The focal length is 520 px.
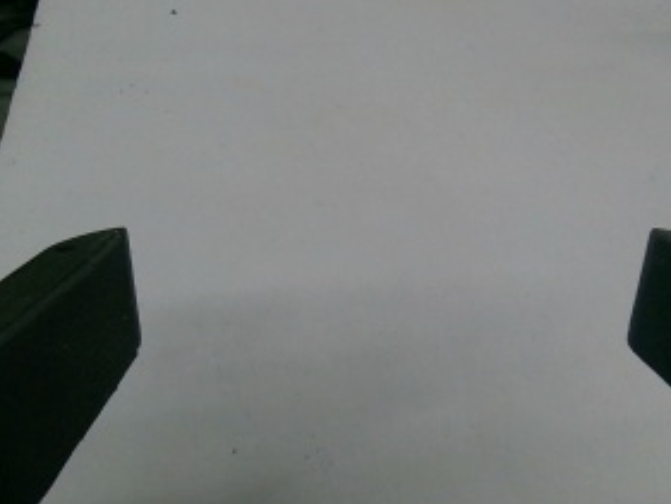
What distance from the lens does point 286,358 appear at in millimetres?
155

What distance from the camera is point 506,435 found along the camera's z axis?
0.147 meters

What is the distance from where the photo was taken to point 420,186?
0.201 metres

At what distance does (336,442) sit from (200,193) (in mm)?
100

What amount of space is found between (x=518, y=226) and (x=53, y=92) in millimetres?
194

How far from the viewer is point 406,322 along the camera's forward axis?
0.166 m

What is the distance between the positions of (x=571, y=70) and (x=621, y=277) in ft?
0.411

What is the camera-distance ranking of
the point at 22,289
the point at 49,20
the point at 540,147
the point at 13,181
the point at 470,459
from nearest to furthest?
the point at 22,289 → the point at 470,459 → the point at 13,181 → the point at 540,147 → the point at 49,20

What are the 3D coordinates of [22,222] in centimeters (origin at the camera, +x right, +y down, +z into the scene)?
(-10.4, -1.0, 17.6)

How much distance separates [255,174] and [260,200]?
0.043ft

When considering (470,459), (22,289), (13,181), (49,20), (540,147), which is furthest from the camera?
(49,20)

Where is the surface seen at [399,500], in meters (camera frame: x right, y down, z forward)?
(0.017, 0.064, 0.135)

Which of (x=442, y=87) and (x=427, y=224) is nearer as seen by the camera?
(x=427, y=224)

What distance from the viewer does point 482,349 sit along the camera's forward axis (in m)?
0.162

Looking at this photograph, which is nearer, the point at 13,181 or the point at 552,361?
the point at 552,361

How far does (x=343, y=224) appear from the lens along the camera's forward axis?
18.7 cm

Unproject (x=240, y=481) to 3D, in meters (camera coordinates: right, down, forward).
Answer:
(-0.024, 0.059, 0.135)

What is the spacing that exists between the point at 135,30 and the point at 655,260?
0.791ft

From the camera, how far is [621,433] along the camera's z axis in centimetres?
15.0

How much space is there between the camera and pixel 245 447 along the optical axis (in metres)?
0.140

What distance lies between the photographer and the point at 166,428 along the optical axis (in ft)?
0.463

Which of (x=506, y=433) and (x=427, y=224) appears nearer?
(x=506, y=433)
